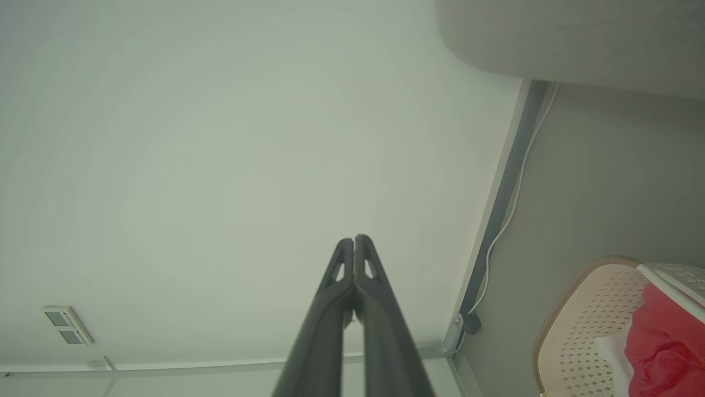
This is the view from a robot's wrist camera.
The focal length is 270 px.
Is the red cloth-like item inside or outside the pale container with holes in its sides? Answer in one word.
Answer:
Inside
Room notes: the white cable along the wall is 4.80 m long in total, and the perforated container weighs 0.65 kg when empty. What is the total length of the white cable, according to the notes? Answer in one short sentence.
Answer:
The white cable is 4.80 m long in total.
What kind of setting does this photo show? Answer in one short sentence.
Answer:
It shows the inside of a room with pale walls and a grey floor.
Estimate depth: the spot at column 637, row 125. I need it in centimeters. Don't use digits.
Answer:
forty-two centimetres
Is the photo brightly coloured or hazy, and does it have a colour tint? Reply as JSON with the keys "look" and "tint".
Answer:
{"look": "hazy", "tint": "greenish"}
